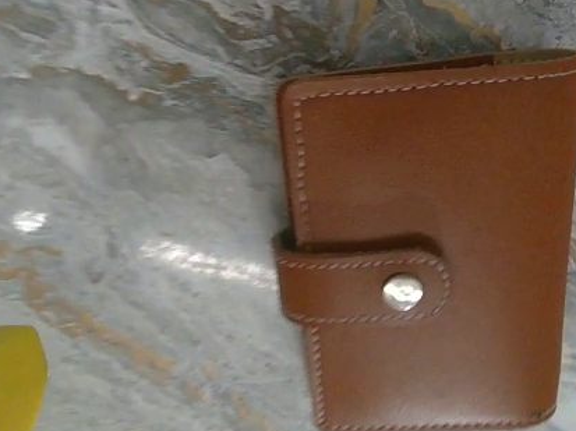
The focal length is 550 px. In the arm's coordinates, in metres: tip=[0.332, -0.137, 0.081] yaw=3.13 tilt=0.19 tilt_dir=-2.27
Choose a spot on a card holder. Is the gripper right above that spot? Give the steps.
Card holder: at (431, 242)
Where the gripper would land: (291, 238)
Gap right in the image ≈ 0.034 m
Gap up in the image ≈ -0.001 m
Image right, in the arm's axes = (cos(yaw), sin(yaw)) = (cos(3.13), sin(3.13)) = (-1.000, 0.012)
Image up, in the arm's axes = (-sin(yaw), cos(yaw)) = (-0.012, -1.000)
Move = gap right × image right + gap up × image up = 0.034 × (-1.000, 0.012) + (-0.001) × (-0.012, -1.000) = (-0.034, 0.001) m
Target = tip + move = (0.332, -0.137) + (-0.034, 0.001) = (0.298, -0.136) m
Length of the move = √((-0.034)² + 0.001²) = 0.034 m
Lined up (within 0.02 m)? 0.034 ≥ 0.02, so no
